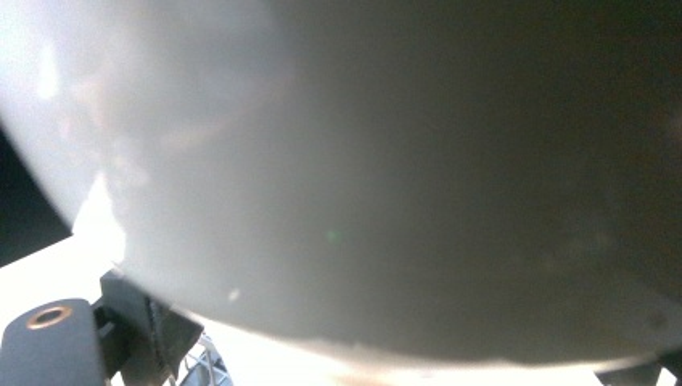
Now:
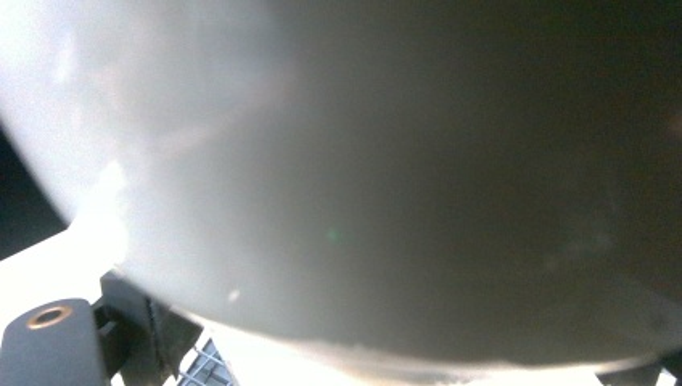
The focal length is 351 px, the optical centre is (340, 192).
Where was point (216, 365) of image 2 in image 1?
hidden
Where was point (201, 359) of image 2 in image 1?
hidden
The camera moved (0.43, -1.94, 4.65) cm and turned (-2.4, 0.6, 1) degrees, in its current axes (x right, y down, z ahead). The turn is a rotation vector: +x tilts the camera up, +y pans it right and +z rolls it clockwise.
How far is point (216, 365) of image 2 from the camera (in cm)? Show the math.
In image 1: hidden, so can't triangulate
Depth by eye ≈ 27.4 cm
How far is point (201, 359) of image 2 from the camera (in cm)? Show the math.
In image 1: hidden, so can't triangulate
Depth by eye ≈ 27.9 cm
